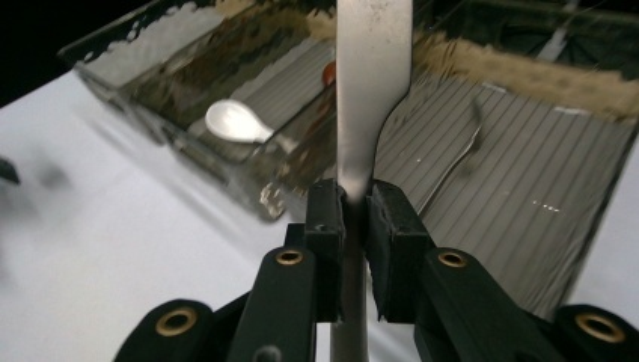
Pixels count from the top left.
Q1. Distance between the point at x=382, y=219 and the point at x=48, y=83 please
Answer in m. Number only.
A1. 0.630

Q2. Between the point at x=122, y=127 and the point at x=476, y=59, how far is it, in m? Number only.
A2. 0.407

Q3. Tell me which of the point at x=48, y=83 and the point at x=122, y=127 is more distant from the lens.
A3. point at x=48, y=83

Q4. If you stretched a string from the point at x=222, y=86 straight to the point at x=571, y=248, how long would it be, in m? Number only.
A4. 0.351

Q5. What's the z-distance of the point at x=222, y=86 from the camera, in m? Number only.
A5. 0.370

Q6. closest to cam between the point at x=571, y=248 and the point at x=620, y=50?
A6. point at x=571, y=248

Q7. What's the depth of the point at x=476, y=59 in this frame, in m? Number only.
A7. 0.327

